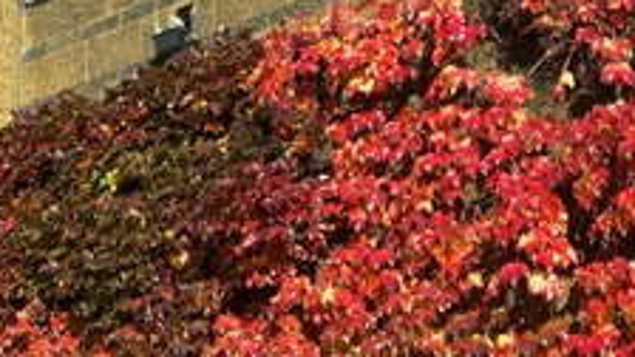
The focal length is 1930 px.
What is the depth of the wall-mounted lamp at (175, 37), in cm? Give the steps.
Edges: (195, 14), (151, 62)
True size ≈ 33.8 cm
Apparent size = sqrt((195 - 151)^2 + (62 - 14)^2) = 65 px
Depth = focal length * true size / apparent size = 1930 * 33.8 / 65 = 1003.6 cm
